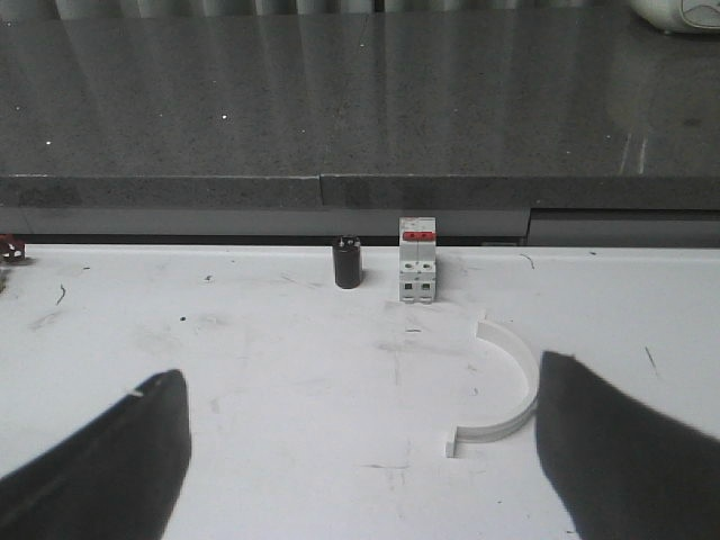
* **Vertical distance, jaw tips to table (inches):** 11.5
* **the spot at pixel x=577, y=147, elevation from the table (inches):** 3.8
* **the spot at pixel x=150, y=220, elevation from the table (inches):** 1.2
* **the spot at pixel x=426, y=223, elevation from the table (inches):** 2.7
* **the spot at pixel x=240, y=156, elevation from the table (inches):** 3.7
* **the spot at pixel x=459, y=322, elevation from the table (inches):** 0.0
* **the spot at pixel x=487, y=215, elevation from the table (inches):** 1.5
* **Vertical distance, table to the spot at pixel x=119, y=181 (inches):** 3.5
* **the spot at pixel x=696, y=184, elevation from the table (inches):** 3.5
